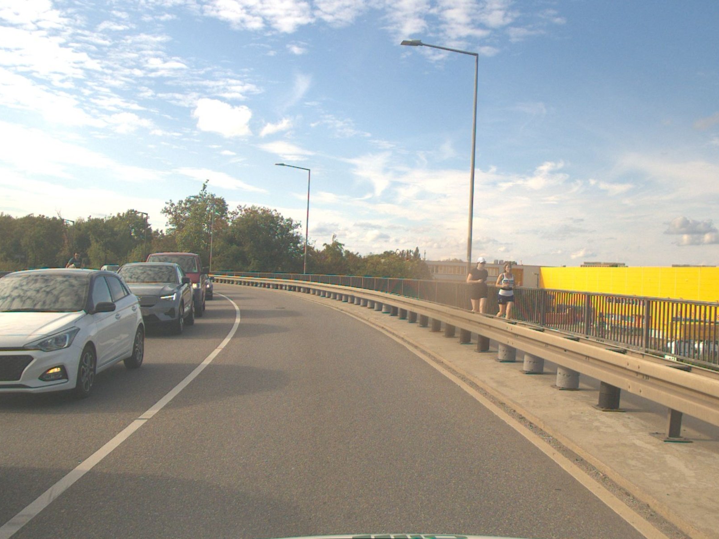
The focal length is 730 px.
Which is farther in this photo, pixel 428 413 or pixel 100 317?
pixel 100 317

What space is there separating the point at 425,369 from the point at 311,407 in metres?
3.47

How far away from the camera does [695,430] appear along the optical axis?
6.49 meters

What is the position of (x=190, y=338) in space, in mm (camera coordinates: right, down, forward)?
(-3636, 1423, 15679)

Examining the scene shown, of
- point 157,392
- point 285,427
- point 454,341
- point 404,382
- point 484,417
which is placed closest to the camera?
point 285,427

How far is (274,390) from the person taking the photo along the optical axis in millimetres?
9294

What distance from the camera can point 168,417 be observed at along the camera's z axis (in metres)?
7.54

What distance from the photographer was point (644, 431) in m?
6.44

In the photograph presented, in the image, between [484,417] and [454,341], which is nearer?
[484,417]

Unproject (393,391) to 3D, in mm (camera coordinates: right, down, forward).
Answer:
(424, 1461, 9120)

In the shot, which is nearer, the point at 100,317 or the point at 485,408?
the point at 485,408

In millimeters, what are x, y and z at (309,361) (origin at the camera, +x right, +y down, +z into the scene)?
(-817, 1457, 12010)

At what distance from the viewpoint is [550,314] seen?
1701 centimetres

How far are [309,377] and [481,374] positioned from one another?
2415mm

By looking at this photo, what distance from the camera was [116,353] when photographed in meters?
9.82

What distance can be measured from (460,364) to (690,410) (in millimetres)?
6041

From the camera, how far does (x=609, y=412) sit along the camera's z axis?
24.0 ft

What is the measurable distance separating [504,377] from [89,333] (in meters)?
5.34

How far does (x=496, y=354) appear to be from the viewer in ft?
41.0

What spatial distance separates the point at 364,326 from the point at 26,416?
39.4ft

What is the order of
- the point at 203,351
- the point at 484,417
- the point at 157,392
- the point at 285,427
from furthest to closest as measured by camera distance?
the point at 203,351
the point at 157,392
the point at 484,417
the point at 285,427

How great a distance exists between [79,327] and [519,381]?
5.50m

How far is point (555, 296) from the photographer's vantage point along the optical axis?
659 inches
